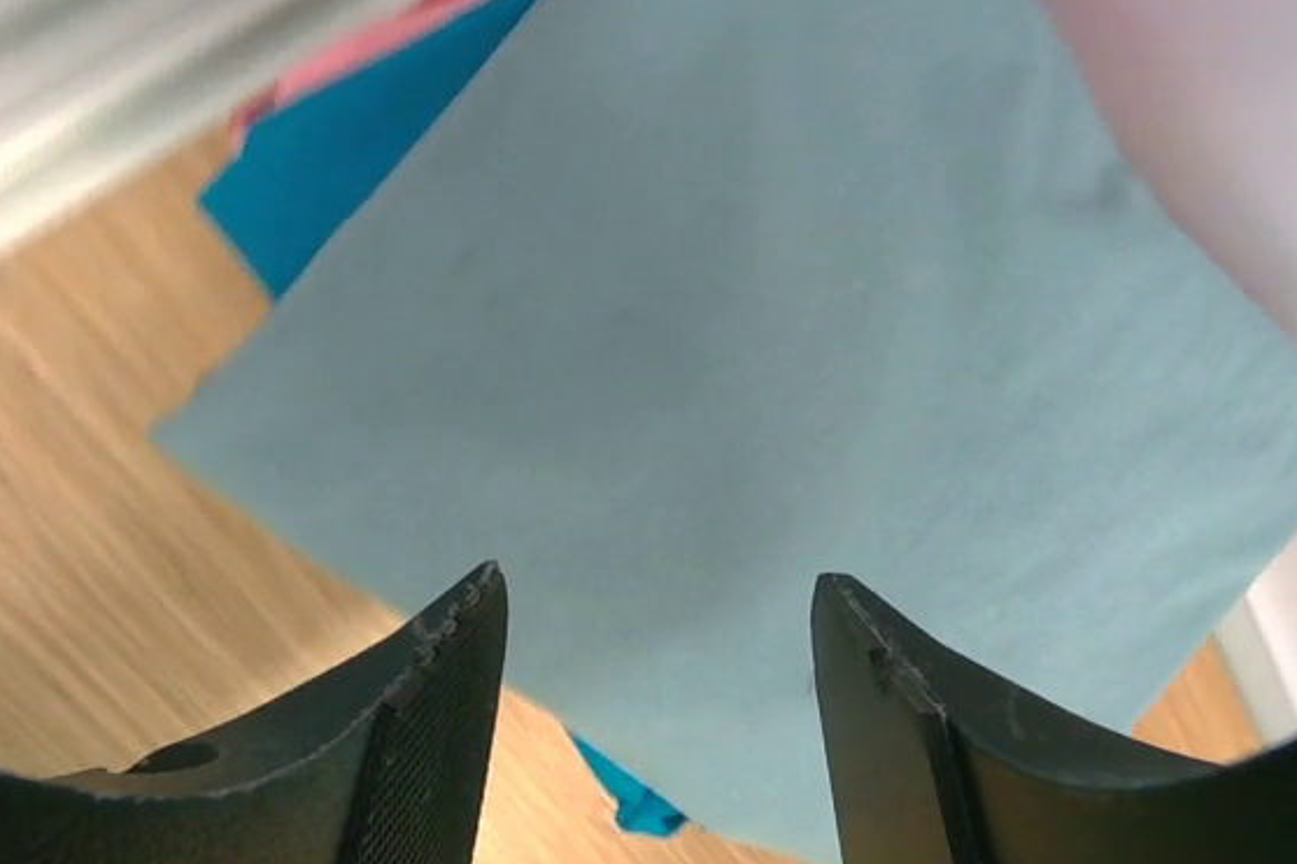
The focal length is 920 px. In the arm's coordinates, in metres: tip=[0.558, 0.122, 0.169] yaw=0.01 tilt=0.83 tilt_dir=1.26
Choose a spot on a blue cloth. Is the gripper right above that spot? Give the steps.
Blue cloth: at (315, 159)
Going straight down, the gripper lands at: (518, 496)
Error right in the image ~ -0.054 m
Error up in the image ~ 0.087 m
Image right, in the arm's axes = (cos(yaw), sin(yaw)) = (cos(0.01), sin(0.01)) = (1.000, 0.010)
Image up, in the arm's axes = (-sin(yaw), cos(yaw)) = (-0.010, 1.000)
Move = error right * image right + error up * image up = -0.054 * (1.000, 0.010) + 0.087 * (-0.010, 1.000) = (-0.055, 0.086) m
Goal = tip + move = (0.558, 0.122) + (-0.055, 0.086) = (0.503, 0.208) m
Length of the move = sqrt((-0.055)**2 + 0.086**2) = 0.102 m
Lined up (within 0.02 m)? 0.102 >= 0.02, so no
